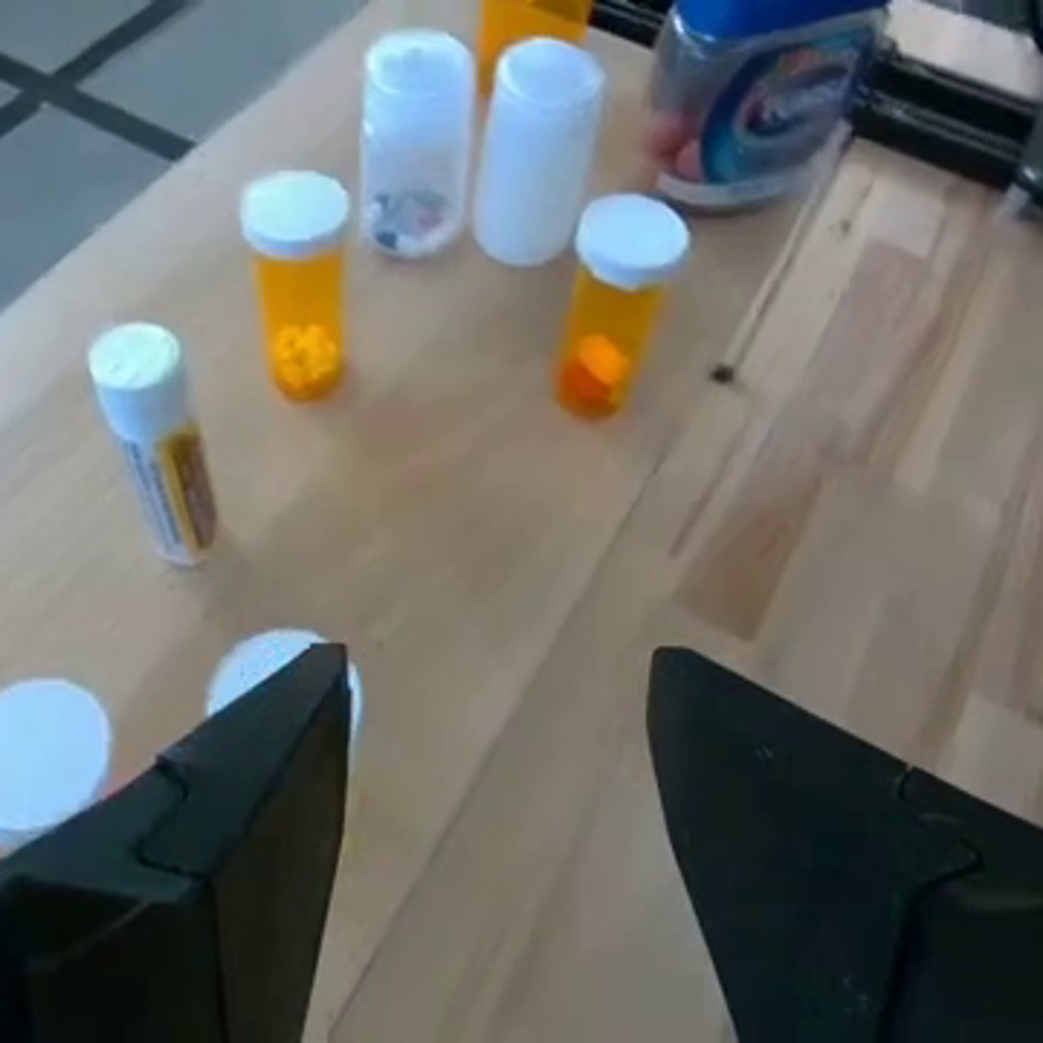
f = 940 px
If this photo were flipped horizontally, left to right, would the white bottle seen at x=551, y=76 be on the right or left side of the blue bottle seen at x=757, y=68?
right
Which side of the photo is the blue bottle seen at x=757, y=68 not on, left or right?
left
